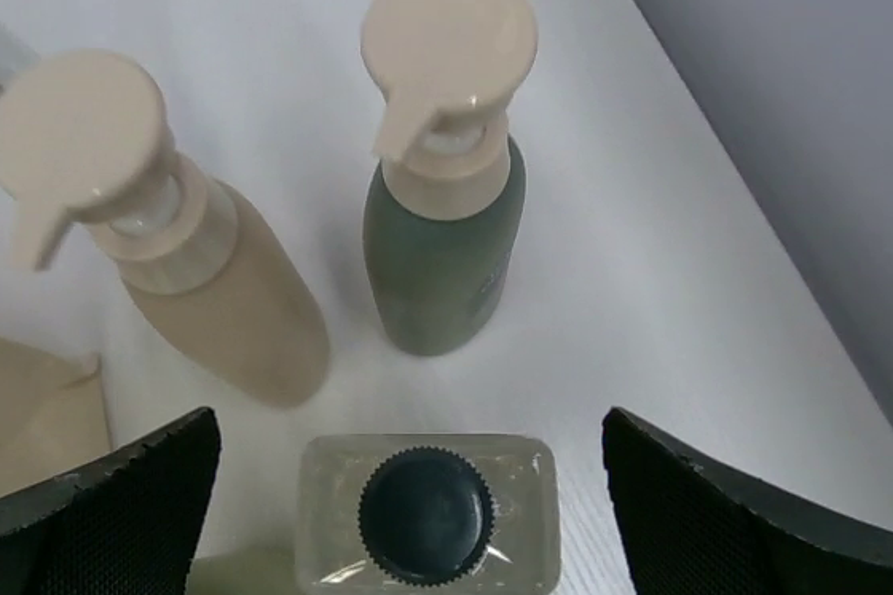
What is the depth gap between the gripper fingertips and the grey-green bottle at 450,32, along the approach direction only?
8.5 cm

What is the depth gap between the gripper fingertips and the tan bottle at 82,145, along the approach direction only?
5.9 cm

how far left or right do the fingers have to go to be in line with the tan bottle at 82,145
left by 8.4 cm

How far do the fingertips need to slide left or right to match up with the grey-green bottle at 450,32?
right by 1.1 cm

